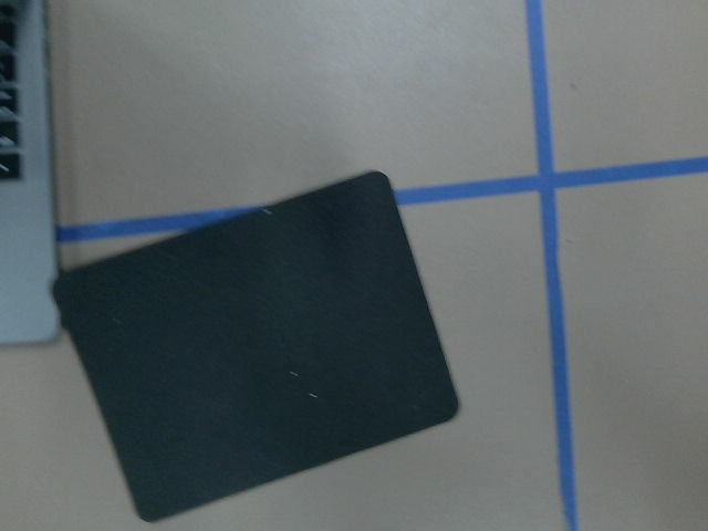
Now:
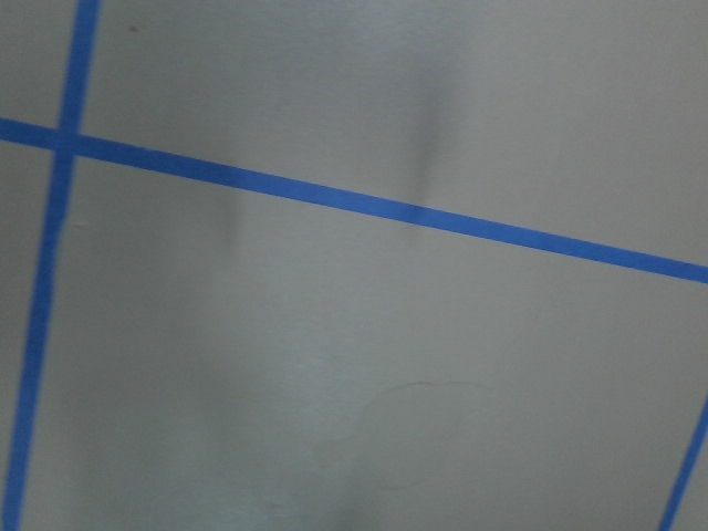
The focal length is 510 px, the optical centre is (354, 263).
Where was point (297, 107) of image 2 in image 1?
[698, 100]
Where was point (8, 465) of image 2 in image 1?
[555, 452]
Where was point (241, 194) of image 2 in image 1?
[676, 179]
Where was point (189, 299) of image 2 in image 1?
[658, 274]
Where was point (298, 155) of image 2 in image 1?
out of view
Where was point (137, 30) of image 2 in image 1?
[576, 85]
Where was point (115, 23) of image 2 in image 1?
[561, 85]
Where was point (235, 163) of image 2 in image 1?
[665, 157]
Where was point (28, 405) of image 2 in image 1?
[561, 396]
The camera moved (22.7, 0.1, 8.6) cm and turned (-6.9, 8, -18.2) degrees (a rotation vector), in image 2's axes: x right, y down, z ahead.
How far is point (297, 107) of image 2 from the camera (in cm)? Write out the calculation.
In image 1: (698, 100)
Lens distortion: small
Corrected for the turn = (698, 100) rotated by (6.9, -8, 18.2) degrees = (652, 149)
Shift in x = 652 − 297 = 355 px
Pixels from centre = 652 − 354 = 298 px
Depth = (focal length × move right − pixels from centre × move ahead) / shift = (510 × 22.7 − 298 × 8.6) / 355 = (11577 − 2562.8) / 355 = 9014.2 / 355 = 25.4 cm
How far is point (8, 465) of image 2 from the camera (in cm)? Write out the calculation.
In image 1: (555, 452)
Lens distortion: small
Corrected for the turn = (555, 452) rotated by (6.9, -8, 18.2) degrees = (418, 418)
Shift in x = 418 − 8 = 410 px
Pixels from centre = 418 − 354 = 64 px
Depth = (focal length × move right − pixels from centre × move ahead) / shift = (510 × 22.7 − 64 × 8.6) / 410 = (11577 − 550.4) / 410 = 11026.6 / 410 = 26.9 cm
